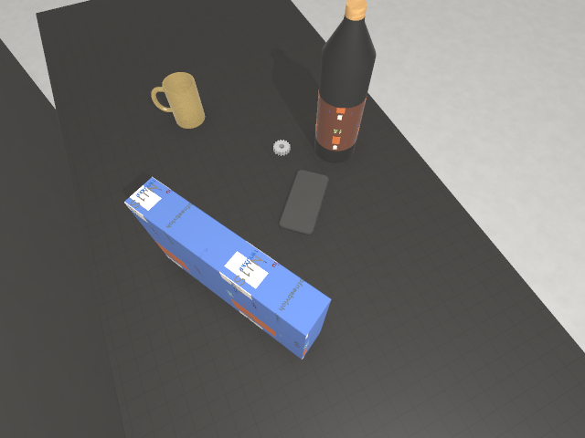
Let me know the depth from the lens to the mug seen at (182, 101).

73.4 cm

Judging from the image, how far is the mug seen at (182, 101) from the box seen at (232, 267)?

45.9 cm

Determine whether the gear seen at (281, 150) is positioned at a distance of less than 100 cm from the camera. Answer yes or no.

Yes

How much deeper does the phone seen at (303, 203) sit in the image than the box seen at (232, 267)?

26.6 cm

